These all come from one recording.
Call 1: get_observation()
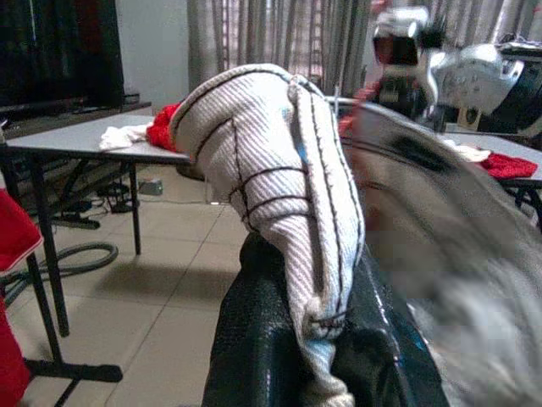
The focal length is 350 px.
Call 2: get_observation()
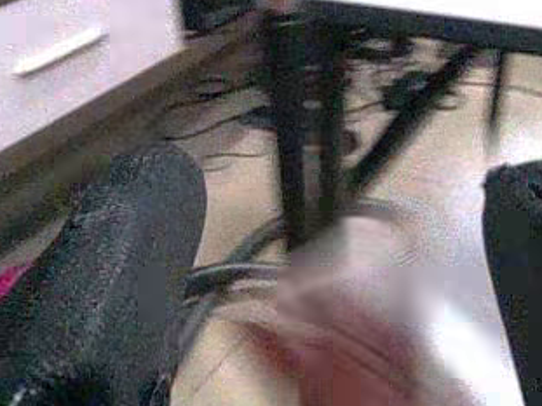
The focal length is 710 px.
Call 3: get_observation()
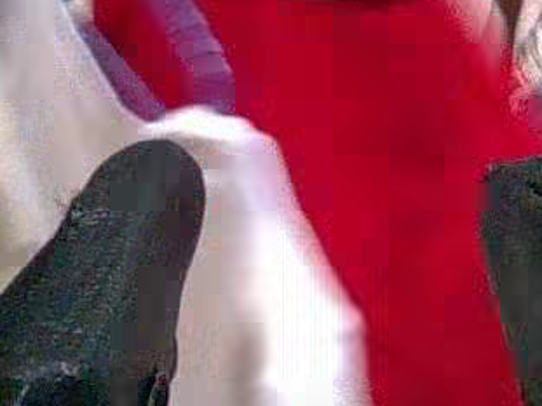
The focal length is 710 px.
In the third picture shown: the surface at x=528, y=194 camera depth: 8.4 centimeters
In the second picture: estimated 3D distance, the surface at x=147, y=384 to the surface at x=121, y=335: 0.9 centimeters
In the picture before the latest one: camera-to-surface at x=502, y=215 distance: 8.7 centimeters
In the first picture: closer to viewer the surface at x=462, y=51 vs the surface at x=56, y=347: the surface at x=462, y=51
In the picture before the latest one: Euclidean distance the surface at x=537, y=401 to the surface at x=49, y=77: 102.6 centimeters
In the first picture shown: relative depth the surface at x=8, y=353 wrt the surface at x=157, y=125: -22.2 centimeters
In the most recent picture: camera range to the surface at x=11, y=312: 6.7 centimeters
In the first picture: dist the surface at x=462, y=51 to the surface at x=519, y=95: 7.8 centimeters
